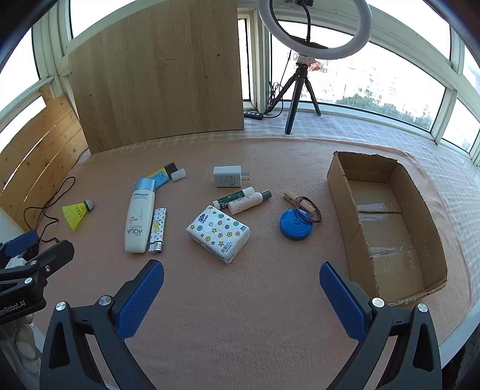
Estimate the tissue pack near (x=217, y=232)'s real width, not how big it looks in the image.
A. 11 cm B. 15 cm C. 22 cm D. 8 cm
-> D.
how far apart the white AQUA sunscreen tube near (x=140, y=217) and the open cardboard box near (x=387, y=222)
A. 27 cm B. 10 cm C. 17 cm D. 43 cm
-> D.
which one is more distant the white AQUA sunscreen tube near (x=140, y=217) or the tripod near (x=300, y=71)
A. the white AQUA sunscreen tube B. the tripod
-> B.
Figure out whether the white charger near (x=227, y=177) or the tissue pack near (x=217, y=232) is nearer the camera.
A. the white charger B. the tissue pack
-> B.
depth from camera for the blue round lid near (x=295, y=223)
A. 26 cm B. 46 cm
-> A.
